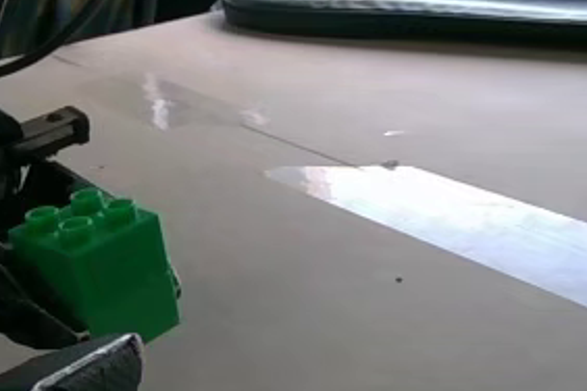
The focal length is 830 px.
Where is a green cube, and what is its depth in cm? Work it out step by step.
Pixel: (100, 254)
Edge pixels: (63, 304), (156, 218)
Size in pixels = √((156 − 63)² + (304 − 218)²) = 127 px
Physical size ≈ 3.6 cm
Depth = focal length × physical size / size in pixels = 830 × 3.6 / 127 = 23.5 cm
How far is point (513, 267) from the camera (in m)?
0.33
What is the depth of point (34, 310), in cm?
23.5
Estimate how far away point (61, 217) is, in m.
0.24
